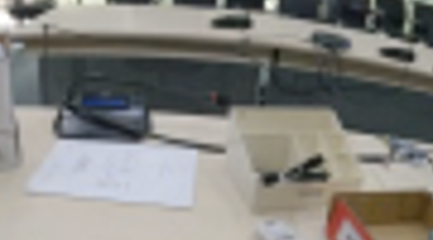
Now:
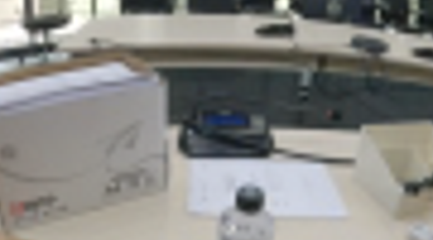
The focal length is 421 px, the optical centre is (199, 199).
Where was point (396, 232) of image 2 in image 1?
[245, 228]
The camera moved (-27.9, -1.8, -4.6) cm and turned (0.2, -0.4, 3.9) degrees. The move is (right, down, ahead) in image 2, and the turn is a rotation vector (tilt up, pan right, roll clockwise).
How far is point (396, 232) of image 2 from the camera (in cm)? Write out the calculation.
In image 1: (245, 228)
Lens distortion: too large to triangulate
Depth by eye ≈ 71.0 cm
